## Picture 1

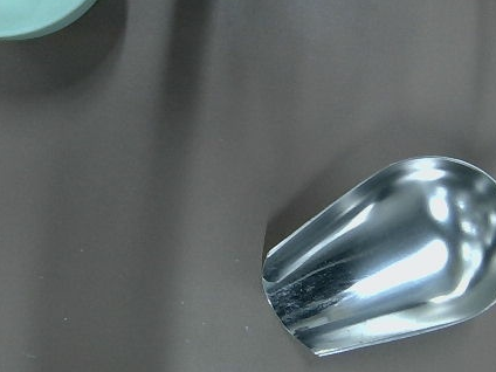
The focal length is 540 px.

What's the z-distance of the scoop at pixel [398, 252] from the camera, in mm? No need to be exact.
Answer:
330 mm
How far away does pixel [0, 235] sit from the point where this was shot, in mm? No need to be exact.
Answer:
339 mm
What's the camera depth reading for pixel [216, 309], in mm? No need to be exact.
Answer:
346 mm
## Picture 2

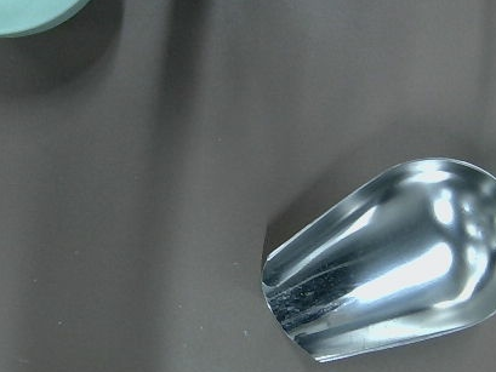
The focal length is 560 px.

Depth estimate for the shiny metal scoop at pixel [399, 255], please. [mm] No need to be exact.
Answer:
336 mm
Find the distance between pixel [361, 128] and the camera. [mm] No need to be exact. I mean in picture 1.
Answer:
352 mm
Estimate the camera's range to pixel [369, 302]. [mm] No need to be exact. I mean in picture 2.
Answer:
339 mm
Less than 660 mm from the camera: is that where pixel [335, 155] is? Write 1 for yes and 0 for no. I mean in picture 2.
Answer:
1
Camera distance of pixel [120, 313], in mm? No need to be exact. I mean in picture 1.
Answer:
343 mm
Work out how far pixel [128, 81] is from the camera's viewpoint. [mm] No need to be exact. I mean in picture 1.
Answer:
345 mm
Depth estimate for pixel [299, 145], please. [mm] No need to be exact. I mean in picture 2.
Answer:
354 mm
